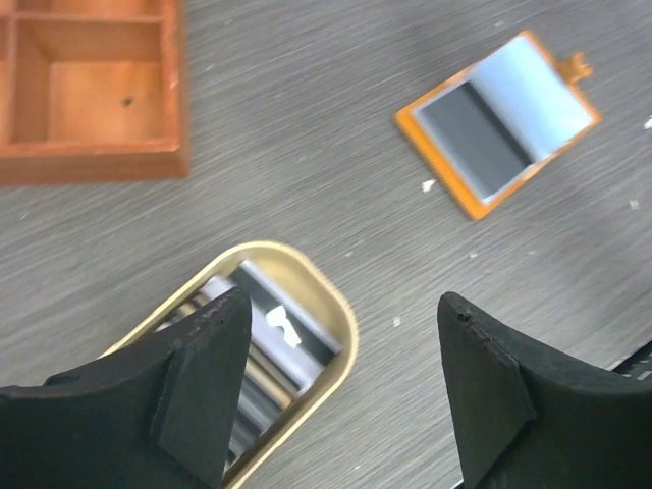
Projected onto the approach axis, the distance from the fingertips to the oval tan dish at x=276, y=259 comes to 8.8 cm.
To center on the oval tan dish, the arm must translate left.
